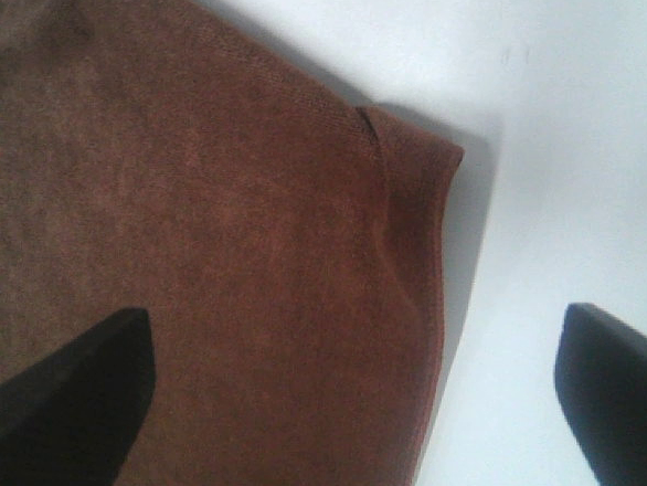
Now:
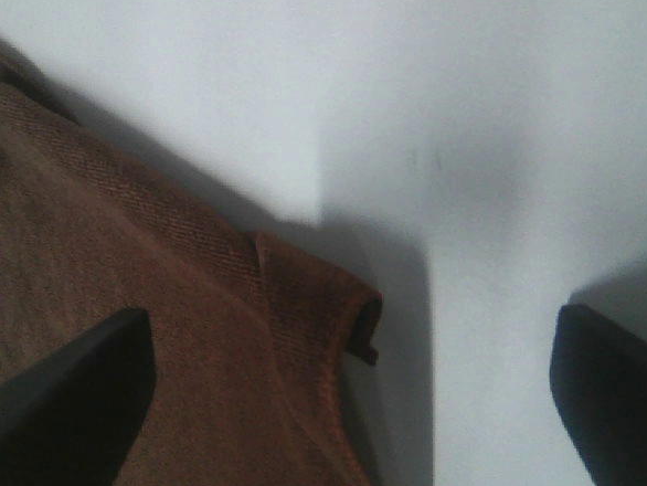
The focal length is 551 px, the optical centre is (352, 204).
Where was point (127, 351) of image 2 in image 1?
on the gripper
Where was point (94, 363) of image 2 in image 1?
on the gripper
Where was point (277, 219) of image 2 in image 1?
[391, 109]
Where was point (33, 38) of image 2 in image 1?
out of view
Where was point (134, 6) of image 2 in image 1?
out of view
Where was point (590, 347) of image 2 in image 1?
on the gripper
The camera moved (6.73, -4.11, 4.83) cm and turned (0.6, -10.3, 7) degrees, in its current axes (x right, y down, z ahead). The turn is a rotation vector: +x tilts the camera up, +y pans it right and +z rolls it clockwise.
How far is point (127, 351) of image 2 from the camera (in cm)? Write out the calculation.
In image 1: it moves with the camera, so can't triangulate
Depth by eye ≈ 10.7 cm
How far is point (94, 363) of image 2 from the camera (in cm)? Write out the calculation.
In image 1: it moves with the camera, so can't triangulate
Depth by eye ≈ 9.5 cm
